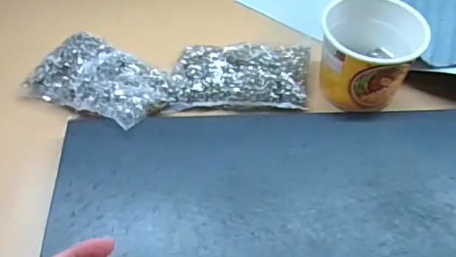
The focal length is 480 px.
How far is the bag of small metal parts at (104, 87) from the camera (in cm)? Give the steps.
Opposite edges: (45, 56), (167, 104)
Physical size ≈ 12.8 cm
Size in the image = sqrt((167 - 45)^2 + (104 - 56)^2) = 131 px
Depth = focal length * physical size / size in the image = 480 * 12.8 / 131 = 46.9 cm
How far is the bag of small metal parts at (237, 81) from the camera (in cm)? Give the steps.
Opposite edges: (168, 77), (307, 76)
Physical size ≈ 13.9 cm
Size in the image = sqrt((307 - 168)^2 + (77 - 76)^2) = 139 px
Depth = focal length * physical size / size in the image = 480 * 13.9 / 139 = 48.0 cm
